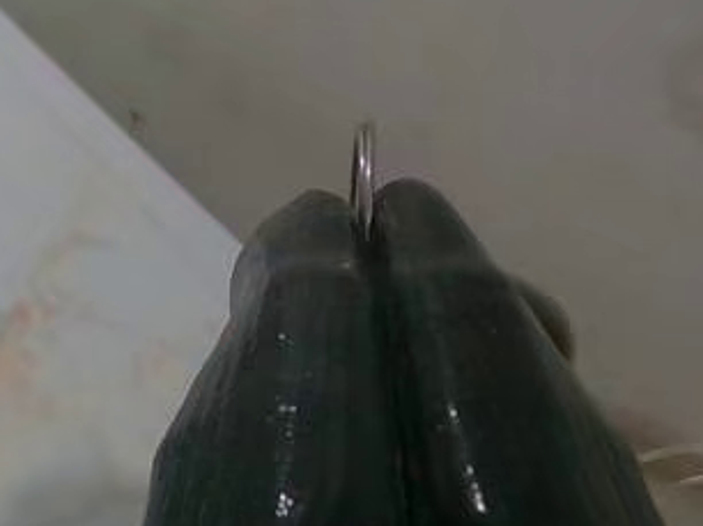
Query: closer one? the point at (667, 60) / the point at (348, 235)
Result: the point at (348, 235)
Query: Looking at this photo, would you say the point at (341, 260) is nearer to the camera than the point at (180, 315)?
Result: yes
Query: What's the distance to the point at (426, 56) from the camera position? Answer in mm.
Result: 429 millimeters
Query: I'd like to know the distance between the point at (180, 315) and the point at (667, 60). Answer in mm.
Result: 196 millimeters
